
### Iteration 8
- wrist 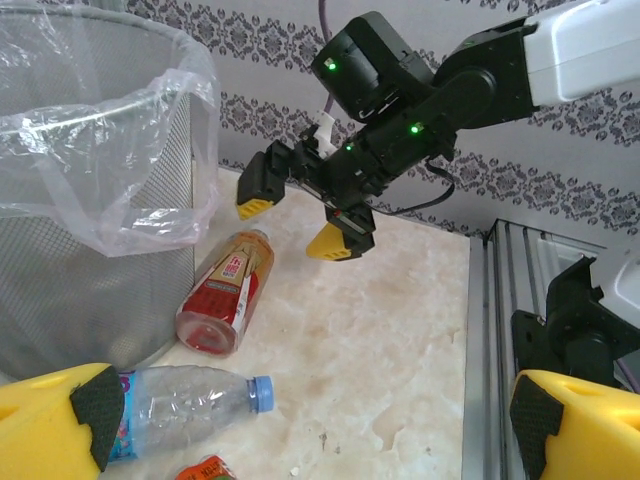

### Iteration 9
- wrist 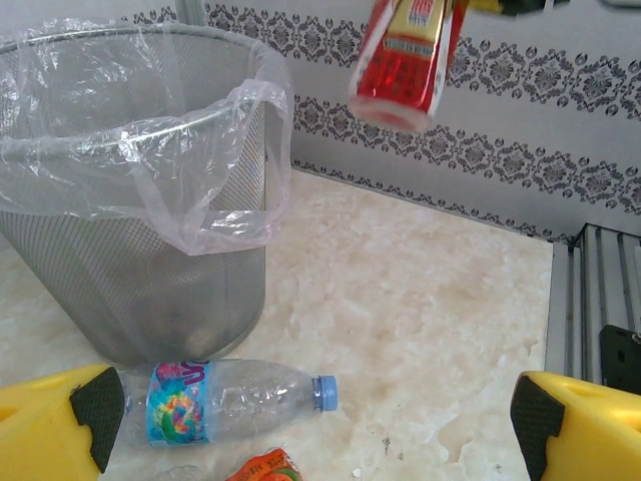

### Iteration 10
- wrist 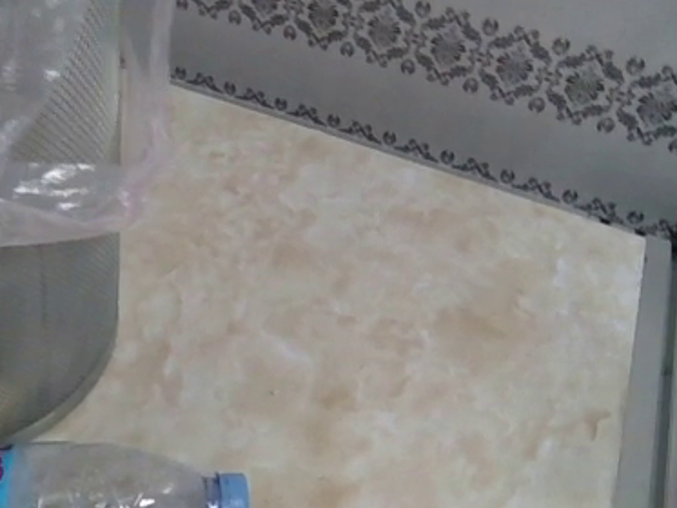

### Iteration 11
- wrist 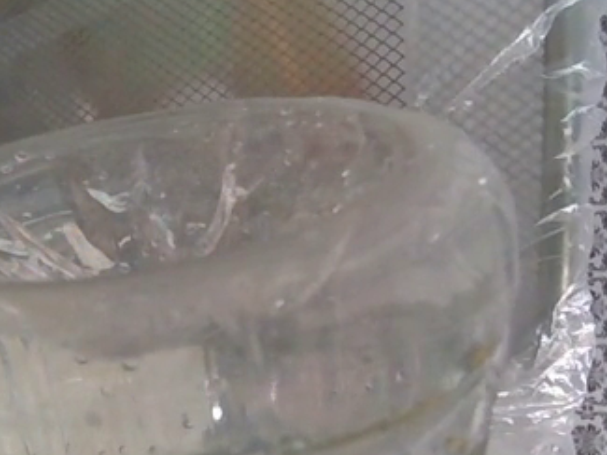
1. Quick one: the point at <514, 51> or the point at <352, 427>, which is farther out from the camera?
point at <514, 51>
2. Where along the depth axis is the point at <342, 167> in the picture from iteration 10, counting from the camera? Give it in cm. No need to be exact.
63
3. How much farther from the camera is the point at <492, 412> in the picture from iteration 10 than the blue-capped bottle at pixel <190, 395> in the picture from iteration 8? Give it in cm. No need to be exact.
14
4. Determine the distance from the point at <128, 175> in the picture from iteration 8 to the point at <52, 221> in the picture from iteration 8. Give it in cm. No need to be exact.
6
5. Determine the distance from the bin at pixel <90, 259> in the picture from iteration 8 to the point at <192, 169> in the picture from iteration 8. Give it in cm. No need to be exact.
10
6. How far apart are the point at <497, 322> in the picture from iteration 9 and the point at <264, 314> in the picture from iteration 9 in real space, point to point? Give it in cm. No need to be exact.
28
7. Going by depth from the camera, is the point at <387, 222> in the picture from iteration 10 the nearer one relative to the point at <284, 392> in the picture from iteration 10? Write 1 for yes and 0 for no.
0
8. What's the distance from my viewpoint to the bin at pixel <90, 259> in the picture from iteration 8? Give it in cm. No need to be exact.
28
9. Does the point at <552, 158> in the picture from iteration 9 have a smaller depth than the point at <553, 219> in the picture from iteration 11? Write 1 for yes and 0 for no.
0
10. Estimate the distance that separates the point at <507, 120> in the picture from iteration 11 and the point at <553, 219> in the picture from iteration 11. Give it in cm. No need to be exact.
3
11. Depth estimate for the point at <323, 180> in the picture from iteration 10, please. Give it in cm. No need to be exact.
61
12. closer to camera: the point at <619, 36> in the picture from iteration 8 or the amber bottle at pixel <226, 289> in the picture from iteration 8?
point at <619, 36> in the picture from iteration 8
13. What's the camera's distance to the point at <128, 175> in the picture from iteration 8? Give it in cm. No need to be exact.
23
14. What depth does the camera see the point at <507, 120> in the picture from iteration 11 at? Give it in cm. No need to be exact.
20
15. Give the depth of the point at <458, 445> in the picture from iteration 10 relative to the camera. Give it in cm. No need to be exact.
44
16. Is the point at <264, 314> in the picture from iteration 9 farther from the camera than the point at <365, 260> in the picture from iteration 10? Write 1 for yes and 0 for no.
0
